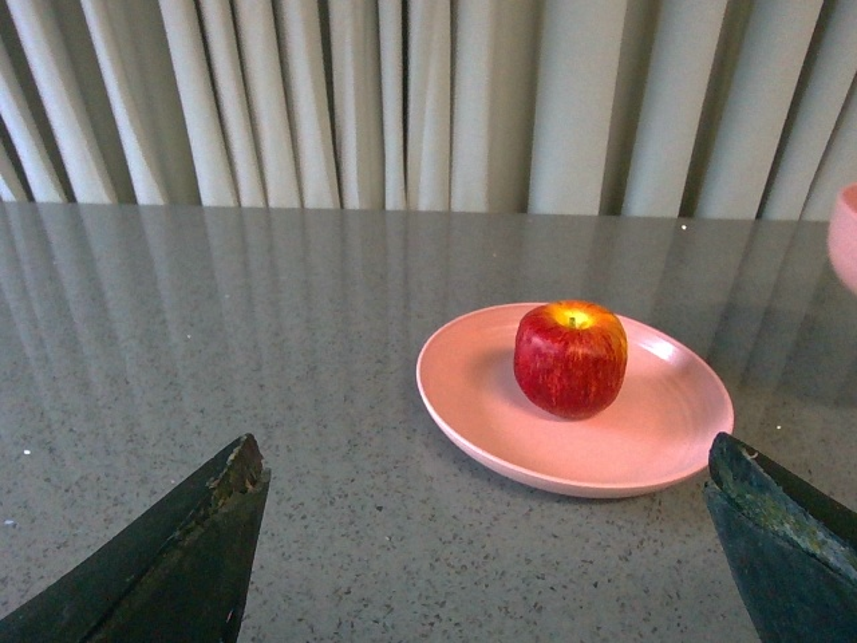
Q1. Which direction, left or right, aligns the end effector with the apple?
A1. Right.

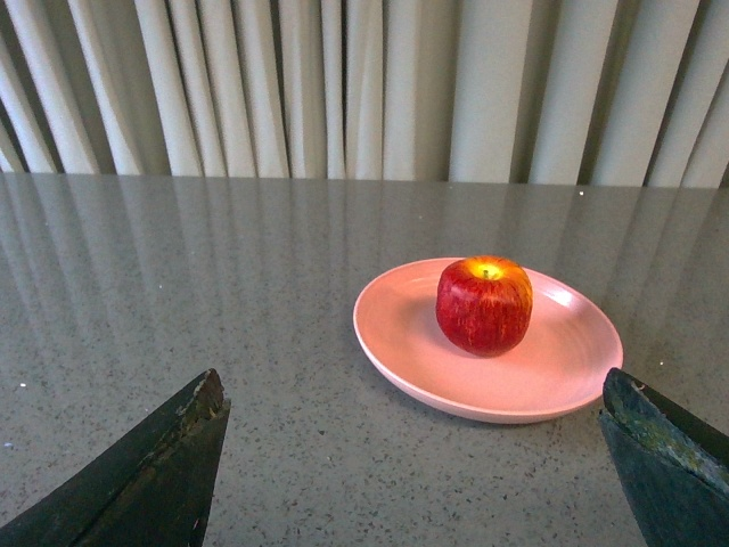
Q2. Which direction, left or right, aligns the end effector with the apple?
A2. Right.

